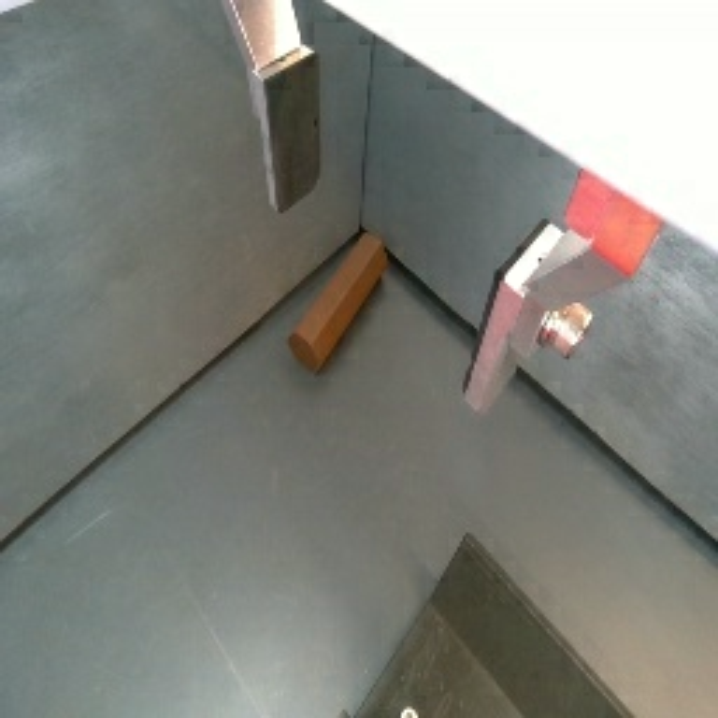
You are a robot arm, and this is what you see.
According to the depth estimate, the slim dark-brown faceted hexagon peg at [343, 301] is 342 mm from the camera.
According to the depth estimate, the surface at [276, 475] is 306 mm from the camera.
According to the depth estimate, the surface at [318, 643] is 257 mm from the camera.
